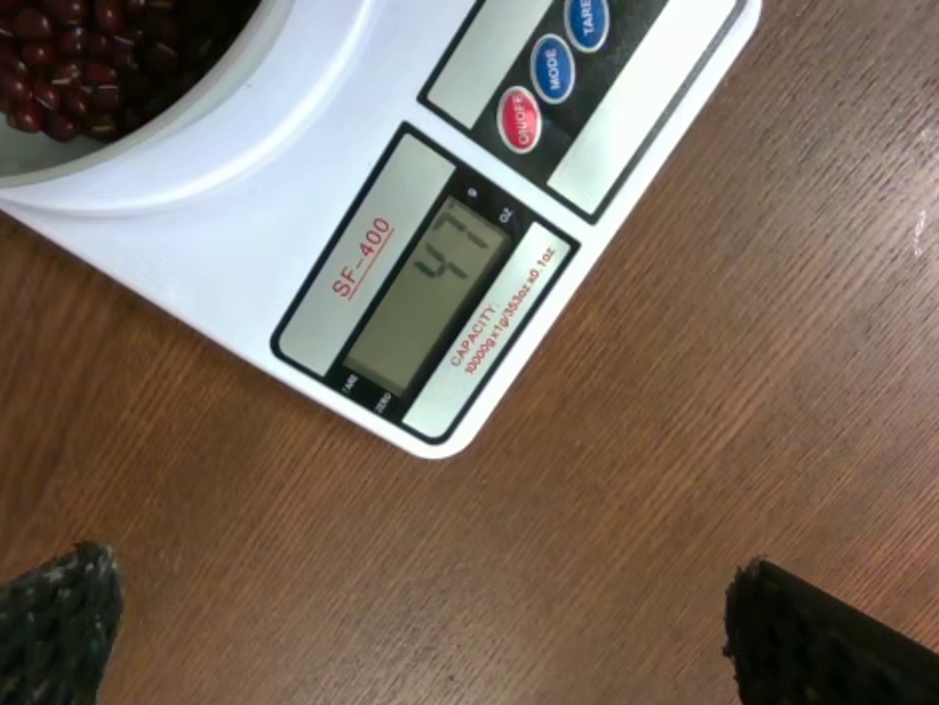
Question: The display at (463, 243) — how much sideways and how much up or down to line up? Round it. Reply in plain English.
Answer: To line the gripper up with the display, it should move 0 inches right and 1 inch up.

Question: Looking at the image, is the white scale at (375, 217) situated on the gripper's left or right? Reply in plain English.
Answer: Relative to the end effector, the white scale falls on the left.

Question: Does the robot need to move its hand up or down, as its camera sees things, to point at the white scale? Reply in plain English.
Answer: For the fingers to point right at the white scale, the wrist-cam view says move up.

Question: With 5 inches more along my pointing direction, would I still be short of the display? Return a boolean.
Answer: False

